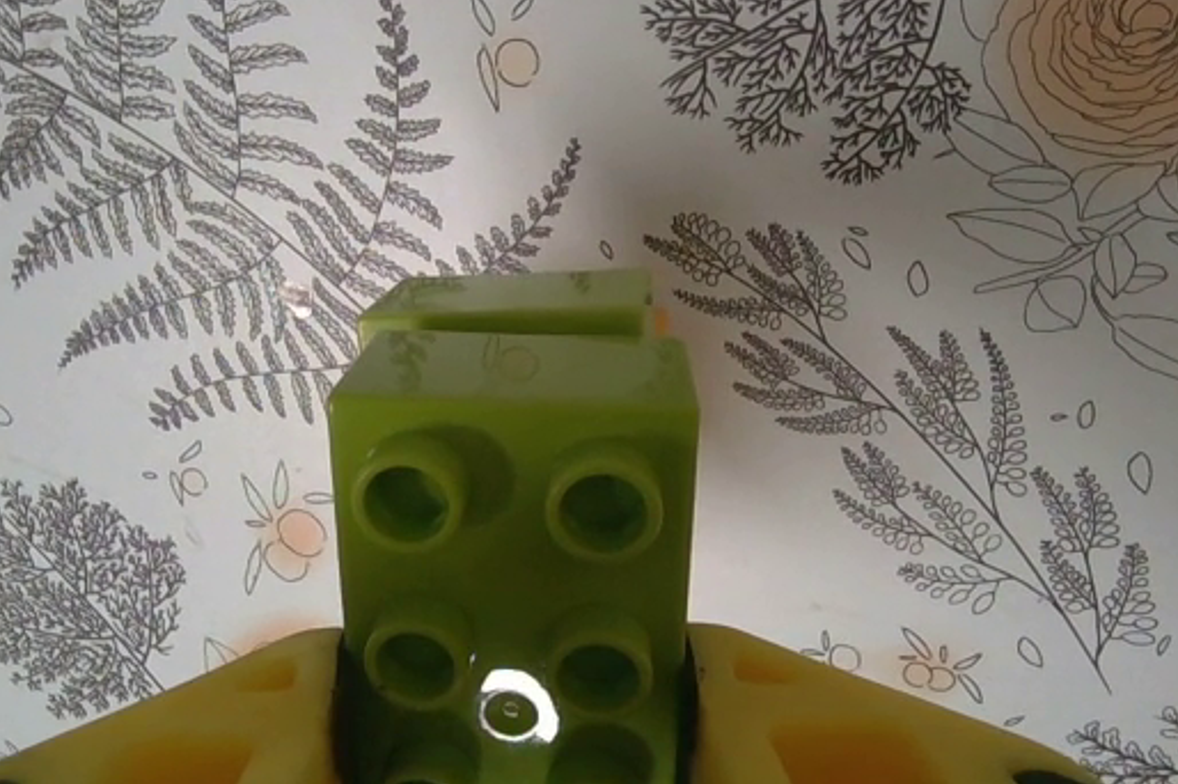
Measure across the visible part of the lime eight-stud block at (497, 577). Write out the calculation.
Actual span: about 3.1 cm
Opposite edges: (342, 577), (686, 577)
Span in pixels = 686 - 342 = 344 px
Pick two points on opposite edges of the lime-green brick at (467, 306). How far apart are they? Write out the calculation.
Actual span: about 3.1 cm
Opposite edges: (369, 309), (648, 302)
Span in pixels = sqrt((648 - 369)^2 + (309 - 302)^2) = 279 px
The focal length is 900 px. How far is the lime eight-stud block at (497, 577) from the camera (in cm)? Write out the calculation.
Depth = focal length * actual span / span in pixels = 900 * 3.1 / 344 = 8.1 cm
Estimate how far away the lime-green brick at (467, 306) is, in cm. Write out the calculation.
Depth = focal length * actual span / span in pixels = 900 * 3.1 / 279 = 10.0 cm
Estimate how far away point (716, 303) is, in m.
0.15
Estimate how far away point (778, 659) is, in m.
0.08
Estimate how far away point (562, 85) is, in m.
0.14
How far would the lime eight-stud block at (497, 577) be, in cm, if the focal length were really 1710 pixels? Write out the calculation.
Depth = focal length * actual span / span in pixels = 1710 * 3.1 / 344 = 15.4 cm
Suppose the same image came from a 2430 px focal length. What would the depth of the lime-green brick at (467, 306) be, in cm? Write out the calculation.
Depth = focal length * actual span / span in pixels = 2430 * 3.1 / 279 = 27.0 cm
